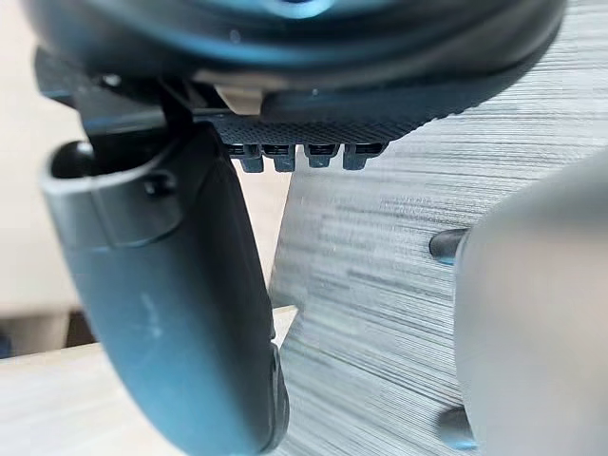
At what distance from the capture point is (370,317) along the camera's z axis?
0.640 m

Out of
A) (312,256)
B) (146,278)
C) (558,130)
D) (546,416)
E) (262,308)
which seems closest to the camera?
(146,278)

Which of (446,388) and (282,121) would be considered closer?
(282,121)

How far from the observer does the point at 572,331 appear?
129mm

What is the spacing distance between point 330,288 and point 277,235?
0.204 m

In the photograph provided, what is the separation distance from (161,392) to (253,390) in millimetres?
21

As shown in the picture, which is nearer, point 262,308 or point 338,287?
point 262,308

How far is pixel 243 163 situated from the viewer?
12.4 cm

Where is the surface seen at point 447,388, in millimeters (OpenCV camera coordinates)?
(269, 303, 553)

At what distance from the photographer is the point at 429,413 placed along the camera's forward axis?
56.3 cm

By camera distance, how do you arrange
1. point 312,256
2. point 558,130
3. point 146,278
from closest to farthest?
point 146,278 → point 558,130 → point 312,256

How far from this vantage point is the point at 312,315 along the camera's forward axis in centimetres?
71.2

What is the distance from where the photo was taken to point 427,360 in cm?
57.7

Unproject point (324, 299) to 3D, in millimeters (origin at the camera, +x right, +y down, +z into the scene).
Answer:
(38, 168, 701)

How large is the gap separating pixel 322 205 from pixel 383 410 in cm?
47.9

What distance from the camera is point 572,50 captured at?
522 millimetres

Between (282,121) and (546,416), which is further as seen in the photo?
(546,416)

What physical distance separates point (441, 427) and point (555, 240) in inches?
22.17

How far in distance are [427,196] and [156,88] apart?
0.633 metres

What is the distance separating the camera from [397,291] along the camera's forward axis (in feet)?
2.035

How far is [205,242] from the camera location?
56 millimetres

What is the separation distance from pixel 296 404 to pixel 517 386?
666 mm

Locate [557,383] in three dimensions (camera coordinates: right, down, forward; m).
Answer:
(0.116, 0.071, 0.132)
